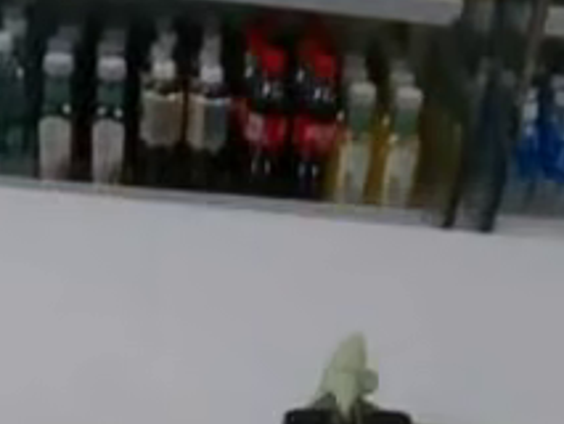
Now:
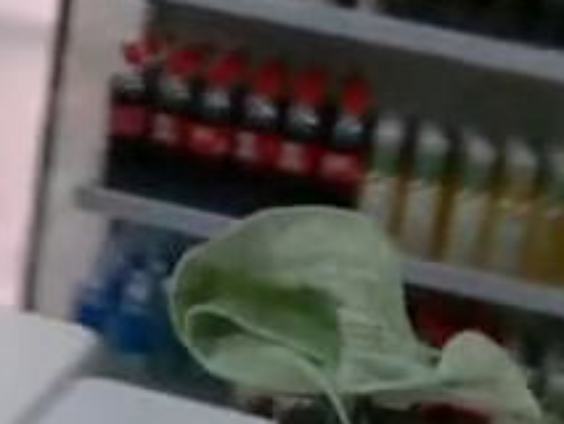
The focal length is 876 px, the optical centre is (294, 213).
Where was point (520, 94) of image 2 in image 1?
out of view
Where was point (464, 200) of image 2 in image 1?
out of view
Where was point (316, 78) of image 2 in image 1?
out of view
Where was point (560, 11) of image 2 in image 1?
out of view
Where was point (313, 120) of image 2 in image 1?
out of view
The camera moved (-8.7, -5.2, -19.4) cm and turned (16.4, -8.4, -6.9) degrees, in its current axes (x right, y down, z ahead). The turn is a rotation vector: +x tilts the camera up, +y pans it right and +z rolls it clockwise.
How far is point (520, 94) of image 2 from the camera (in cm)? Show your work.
Match in image 1: out of view, so can't triangulate
Estimated depth: about 166.0 cm
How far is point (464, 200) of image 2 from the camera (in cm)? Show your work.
Match in image 1: out of view, so can't triangulate
Estimated depth: about 140.6 cm
